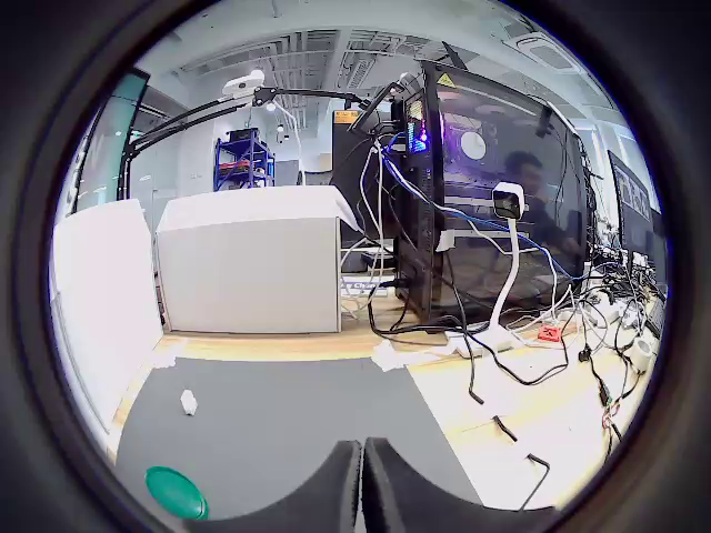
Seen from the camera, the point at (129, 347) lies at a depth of 32.2 centimetres.
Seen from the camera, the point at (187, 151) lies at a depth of 382.6 centimetres.
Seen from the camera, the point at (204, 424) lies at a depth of 26.5 centimetres.
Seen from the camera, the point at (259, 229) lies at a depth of 46.0 centimetres.
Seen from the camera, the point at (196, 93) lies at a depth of 317.0 centimetres.
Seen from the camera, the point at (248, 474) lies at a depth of 20.3 centimetres.
